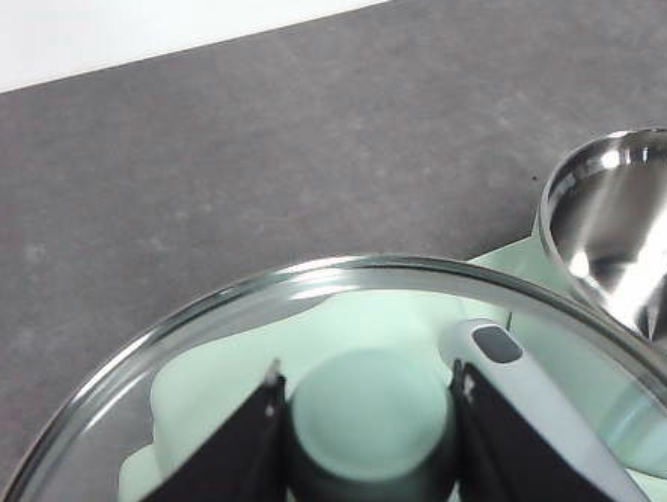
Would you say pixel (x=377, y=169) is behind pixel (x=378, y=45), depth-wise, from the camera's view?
nope
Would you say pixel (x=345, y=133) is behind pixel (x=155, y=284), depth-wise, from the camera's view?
yep
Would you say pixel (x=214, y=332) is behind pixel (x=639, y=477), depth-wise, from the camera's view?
nope
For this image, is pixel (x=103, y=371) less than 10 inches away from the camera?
yep
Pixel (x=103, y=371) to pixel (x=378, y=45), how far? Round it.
22 inches
